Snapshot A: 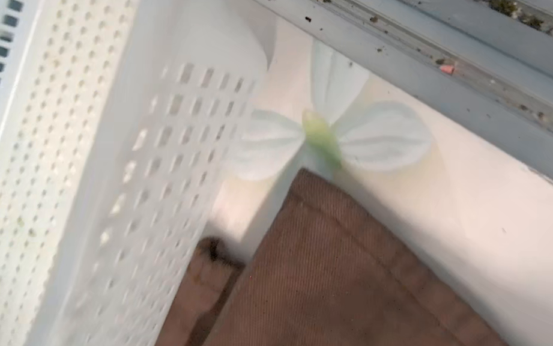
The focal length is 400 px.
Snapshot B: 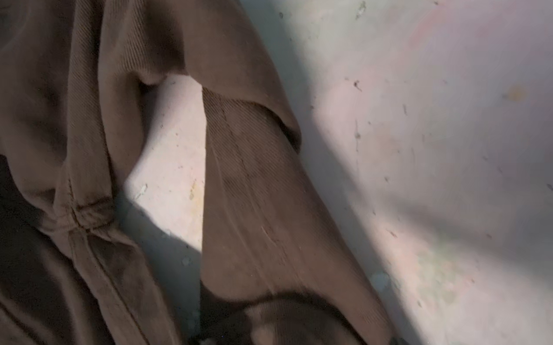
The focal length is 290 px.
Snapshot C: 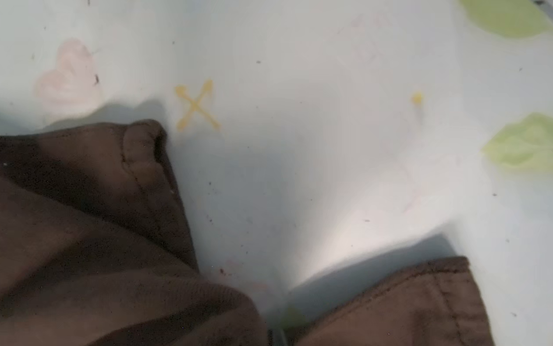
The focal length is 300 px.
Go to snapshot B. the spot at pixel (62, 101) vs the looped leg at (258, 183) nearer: The looped leg at (258, 183)
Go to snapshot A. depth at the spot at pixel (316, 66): 8 inches
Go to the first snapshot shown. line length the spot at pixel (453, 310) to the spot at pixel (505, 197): 2 inches
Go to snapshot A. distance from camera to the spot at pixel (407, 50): 7 inches
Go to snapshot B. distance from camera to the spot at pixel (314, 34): 7 inches
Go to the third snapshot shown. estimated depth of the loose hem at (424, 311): 5 inches
